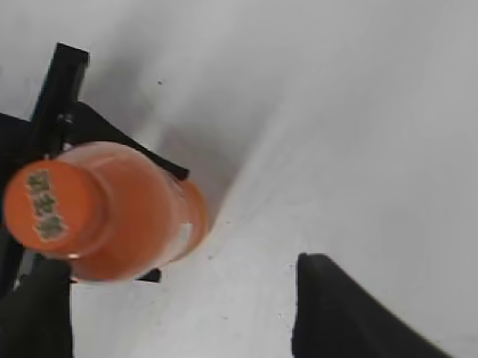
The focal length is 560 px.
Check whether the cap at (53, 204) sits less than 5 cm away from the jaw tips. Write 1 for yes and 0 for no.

0

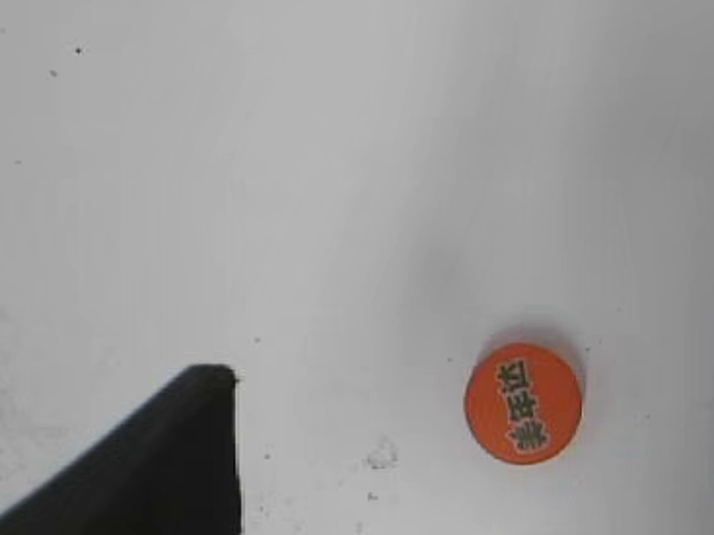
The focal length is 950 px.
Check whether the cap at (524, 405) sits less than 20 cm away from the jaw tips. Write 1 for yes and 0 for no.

1

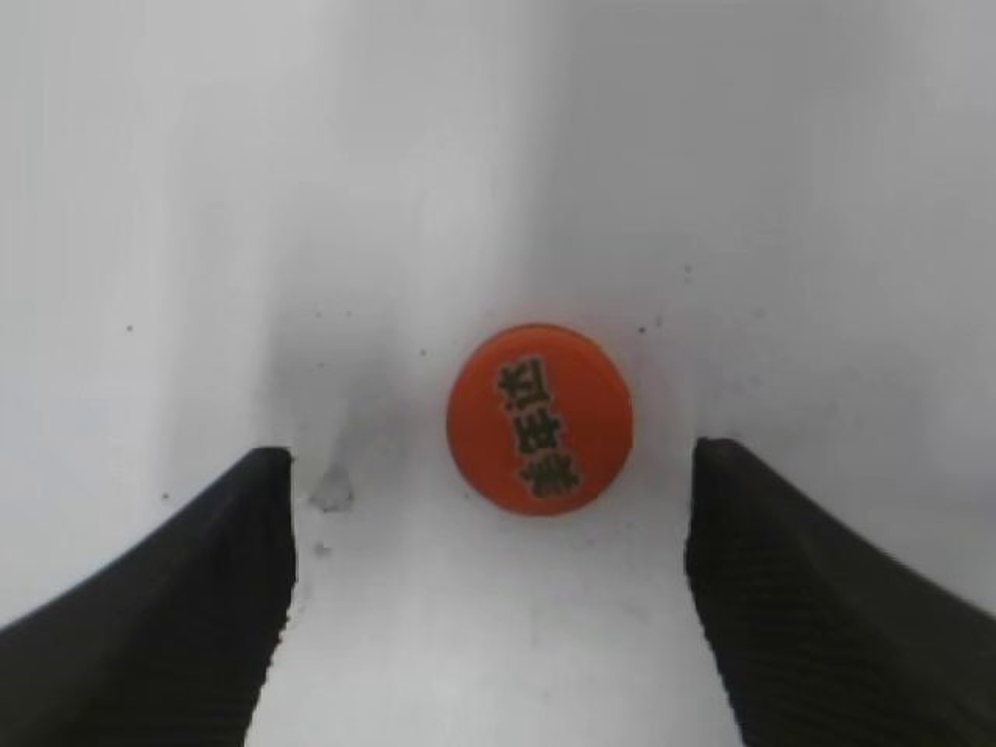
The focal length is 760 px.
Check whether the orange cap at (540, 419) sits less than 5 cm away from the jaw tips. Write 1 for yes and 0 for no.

1

